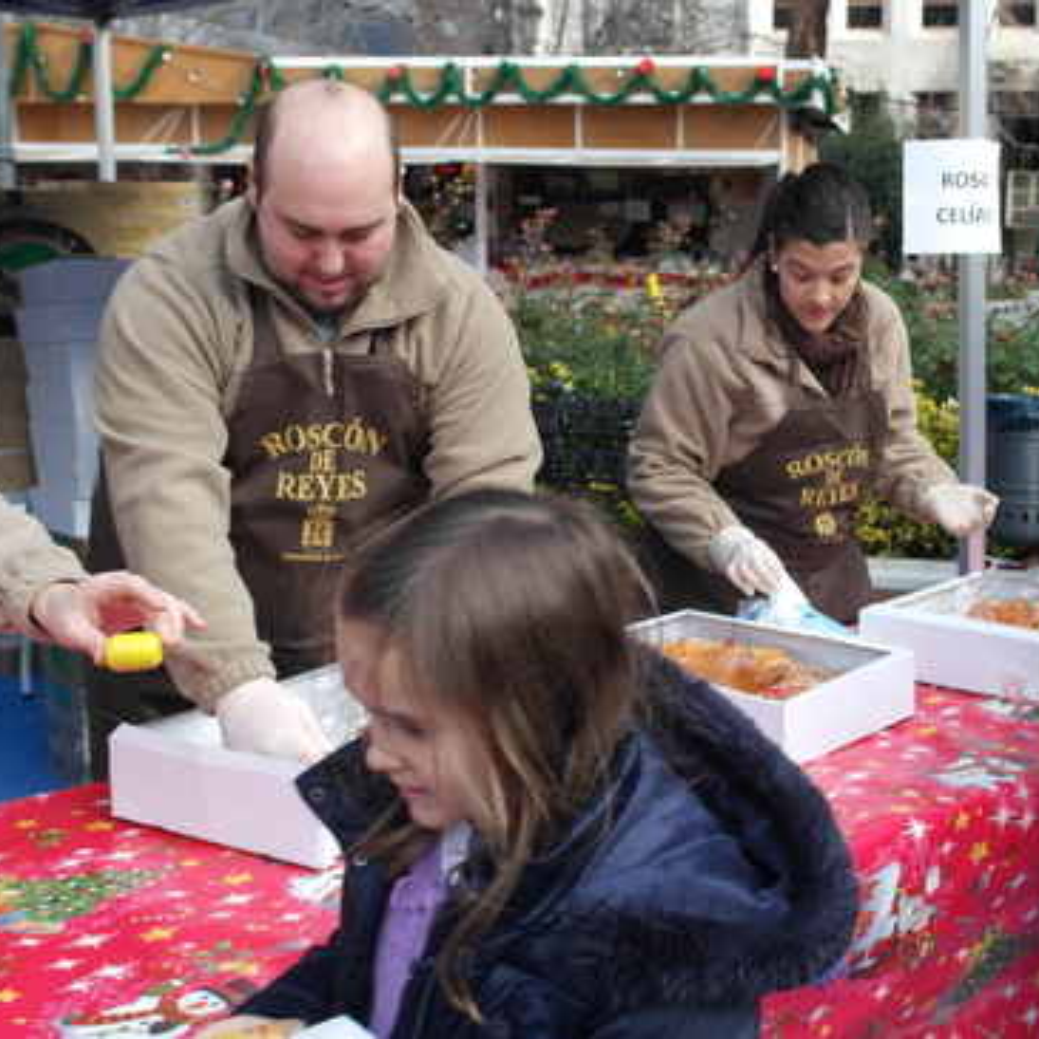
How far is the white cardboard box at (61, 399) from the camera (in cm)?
397.9
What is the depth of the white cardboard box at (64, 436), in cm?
403.9
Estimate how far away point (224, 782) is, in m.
1.75
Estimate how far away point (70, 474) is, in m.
4.11
